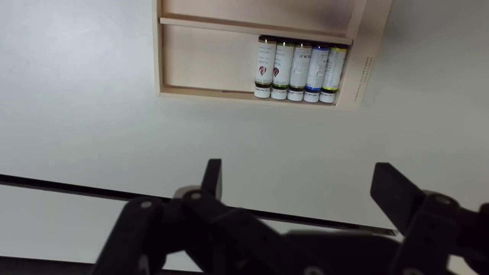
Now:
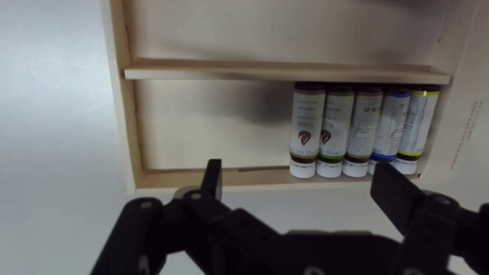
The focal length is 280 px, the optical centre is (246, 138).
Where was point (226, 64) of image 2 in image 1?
[218, 21]
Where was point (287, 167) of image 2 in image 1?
[253, 92]
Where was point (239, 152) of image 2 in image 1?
[223, 78]
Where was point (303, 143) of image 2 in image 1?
[261, 74]
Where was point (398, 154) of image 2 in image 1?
[321, 88]
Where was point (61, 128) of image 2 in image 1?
[117, 52]
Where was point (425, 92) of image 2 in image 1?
[337, 49]
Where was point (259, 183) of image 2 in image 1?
[234, 98]
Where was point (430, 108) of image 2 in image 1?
[340, 59]
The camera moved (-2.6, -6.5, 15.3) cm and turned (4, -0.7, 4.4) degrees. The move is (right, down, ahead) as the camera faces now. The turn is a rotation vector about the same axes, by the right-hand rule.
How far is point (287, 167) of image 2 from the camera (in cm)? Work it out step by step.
Same point in image 1: (253, 92)
Lens distortion: small
With the camera's turn undone = (253, 92) rotated by (-4, 0.7, -4.4) degrees = (254, 111)
Shift in y = 111 - 167 = -56 px
Pixels from centre = 111 - 138 = -27 px
Depth = (focal length * move down - pixels from centre * move ahead) / shift = (280 * (-6.5) - (-27) * 15.3) / (-56) = (-1820 - (-413.1)) / (-56) = -1406.9 / (-56) = 25.1 cm
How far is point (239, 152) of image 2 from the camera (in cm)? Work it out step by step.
Same point in image 1: (223, 78)
Lens distortion: small
With the camera's turn undone = (223, 78) rotated by (-4, 0.7, -4.4) degrees = (223, 100)
Shift in y = 100 - 152 = -52 px
Pixels from centre = 100 - 138 = -38 px
Depth = (focal length * move down - pixels from centre * move ahead) / shift = (280 * (-6.5) - (-38) * 15.3) / (-52) = (-1820 - (-581.4)) / (-52) = -1238.6 / (-52) = 23.8 cm
